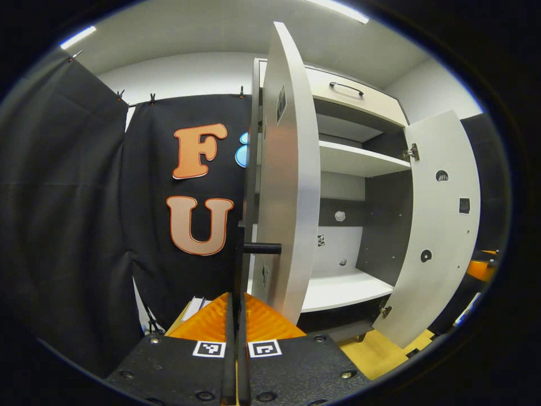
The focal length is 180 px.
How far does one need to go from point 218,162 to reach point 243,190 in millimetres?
180

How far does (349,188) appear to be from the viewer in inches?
27.62

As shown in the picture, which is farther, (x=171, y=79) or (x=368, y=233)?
(x=171, y=79)

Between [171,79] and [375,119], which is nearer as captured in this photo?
[375,119]

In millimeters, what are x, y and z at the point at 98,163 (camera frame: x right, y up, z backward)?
(-708, 201, -479)

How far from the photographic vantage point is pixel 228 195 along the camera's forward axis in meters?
0.76

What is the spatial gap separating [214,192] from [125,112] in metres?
0.76

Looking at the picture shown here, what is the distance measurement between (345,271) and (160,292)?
95.9cm

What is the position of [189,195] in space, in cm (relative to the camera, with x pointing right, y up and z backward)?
(-35.8, 4.0, -74.3)

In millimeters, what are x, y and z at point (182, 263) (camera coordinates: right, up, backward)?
(-418, -340, -754)

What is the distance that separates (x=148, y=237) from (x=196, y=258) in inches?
10.87

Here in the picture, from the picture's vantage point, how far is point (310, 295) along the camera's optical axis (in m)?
0.48

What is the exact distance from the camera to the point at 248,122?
808mm

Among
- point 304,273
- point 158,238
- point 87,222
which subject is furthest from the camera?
point 158,238

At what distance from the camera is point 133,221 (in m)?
0.69

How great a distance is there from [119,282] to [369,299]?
1059 mm

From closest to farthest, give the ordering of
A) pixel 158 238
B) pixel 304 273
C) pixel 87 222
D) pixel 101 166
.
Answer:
pixel 304 273, pixel 87 222, pixel 101 166, pixel 158 238

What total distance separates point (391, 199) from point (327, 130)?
1.228 feet

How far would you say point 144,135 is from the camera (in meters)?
0.72

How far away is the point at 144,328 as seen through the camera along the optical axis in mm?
697

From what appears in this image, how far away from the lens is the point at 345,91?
392 mm

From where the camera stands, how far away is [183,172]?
0.74 meters

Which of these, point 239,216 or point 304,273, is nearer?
point 304,273
